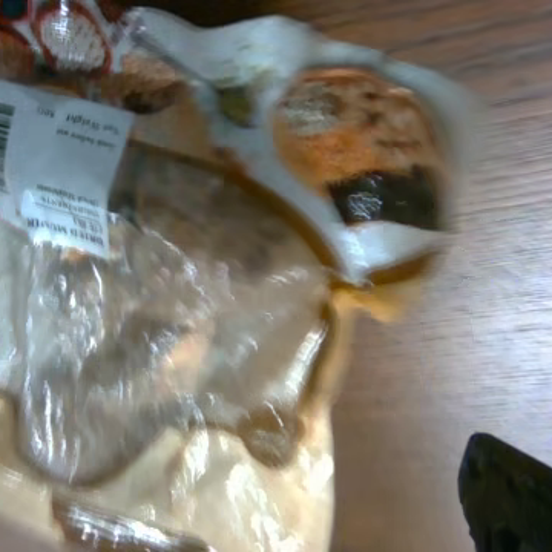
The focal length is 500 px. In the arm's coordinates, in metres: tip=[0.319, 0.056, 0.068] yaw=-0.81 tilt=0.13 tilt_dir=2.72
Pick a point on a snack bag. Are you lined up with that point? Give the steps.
Snack bag: pixel (147, 307)
Going straight down, the gripper lands at: (239, 328)
Offset right in the picture ≈ -0.026 m
Offset up in the picture ≈ 0.004 m
Picture right, in the arm's axes = (cos(yaw), sin(yaw)) = (cos(-0.81), sin(-0.81)) = (0.689, -0.724)
Picture up, in the arm's axes = (-sin(yaw), cos(yaw)) = (0.724, 0.689)
Move = offset right × picture right + offset up × picture up = -0.026 × (0.689, -0.724) + 0.004 × (0.724, 0.689) = (-0.015, 0.022) m
Goal = tip + move = (0.319, 0.056) + (-0.015, 0.022) = (0.304, 0.078) m
Length of the move = √((-0.015)² + 0.022²) = 0.027 m
Lined up (within 0.02 m)? 0.027 ≥ 0.02, so no
